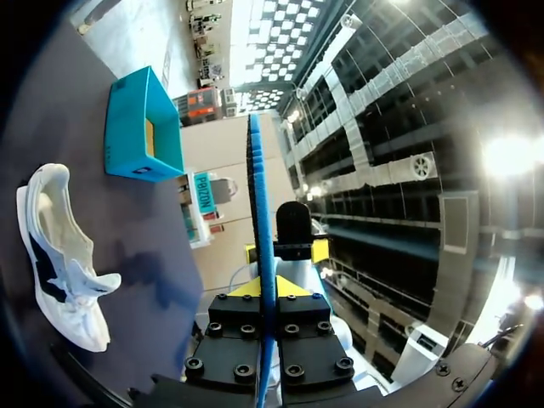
From the camera, the point at column 359, row 280 is more distant than the point at column 134, row 235 by 4.96 m.
From the camera, the point at column 309, row 60 is more distant than the point at column 200, row 263 by 3.14 m.
From the camera, the point at column 215, row 68 is more distant than the point at column 192, row 65 by 0.71 m.
